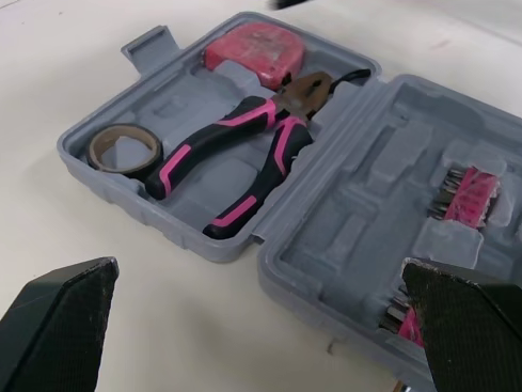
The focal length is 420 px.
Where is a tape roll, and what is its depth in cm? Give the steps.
Position in the image: (107, 138)
Edges: (91, 141), (162, 158)
Apparent size = √((162 − 91)² + (158 − 141)²) = 73 px
Actual size ≈ 4.2 cm
Depth = focal length × actual size / apparent size = 420 × 4.2 / 73 = 24.2 cm
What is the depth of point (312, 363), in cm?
18.3
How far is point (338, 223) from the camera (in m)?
0.221
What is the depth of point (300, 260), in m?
0.204
